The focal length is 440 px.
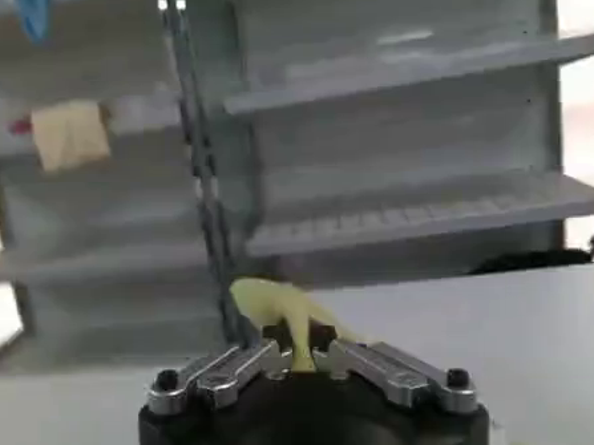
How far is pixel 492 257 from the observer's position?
4.658 ft

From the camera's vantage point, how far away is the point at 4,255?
134.7 centimetres

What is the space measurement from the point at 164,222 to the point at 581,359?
1246mm

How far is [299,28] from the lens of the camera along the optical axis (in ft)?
4.43

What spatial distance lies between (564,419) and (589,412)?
0.02 metres

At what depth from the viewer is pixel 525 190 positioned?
1.19 meters

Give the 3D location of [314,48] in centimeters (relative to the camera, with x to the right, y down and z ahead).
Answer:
(5.1, -53.8, 136.1)

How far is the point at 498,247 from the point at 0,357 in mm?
1699

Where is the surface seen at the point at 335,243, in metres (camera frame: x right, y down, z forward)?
(0.094, 0.053, 1.101)

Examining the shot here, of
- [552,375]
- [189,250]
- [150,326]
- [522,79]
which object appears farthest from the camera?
[150,326]

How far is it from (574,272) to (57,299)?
1.62 metres

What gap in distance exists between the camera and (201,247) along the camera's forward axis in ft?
3.71

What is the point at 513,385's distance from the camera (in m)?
0.40

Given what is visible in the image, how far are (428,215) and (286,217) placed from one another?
40.6 cm

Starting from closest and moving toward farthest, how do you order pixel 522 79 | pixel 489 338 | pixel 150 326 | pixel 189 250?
pixel 489 338
pixel 189 250
pixel 522 79
pixel 150 326

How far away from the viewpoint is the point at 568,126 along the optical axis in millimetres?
1355

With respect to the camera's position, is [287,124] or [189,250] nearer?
[189,250]

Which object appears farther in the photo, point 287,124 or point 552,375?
point 287,124

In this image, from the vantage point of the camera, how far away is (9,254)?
1.36 metres

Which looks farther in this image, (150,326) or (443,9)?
(150,326)

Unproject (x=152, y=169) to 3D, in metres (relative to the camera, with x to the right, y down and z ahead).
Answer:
(-0.494, -0.180, 1.465)

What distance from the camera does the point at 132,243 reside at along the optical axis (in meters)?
1.27

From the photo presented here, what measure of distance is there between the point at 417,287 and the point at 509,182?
828 millimetres
